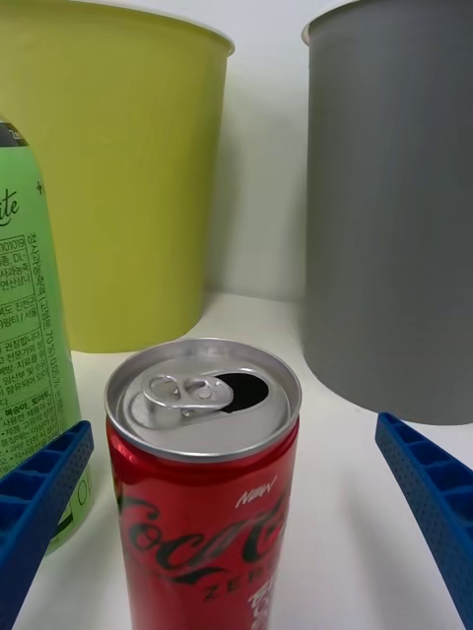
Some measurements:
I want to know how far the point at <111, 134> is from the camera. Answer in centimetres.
24.6
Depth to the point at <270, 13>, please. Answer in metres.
0.335
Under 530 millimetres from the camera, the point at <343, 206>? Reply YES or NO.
YES
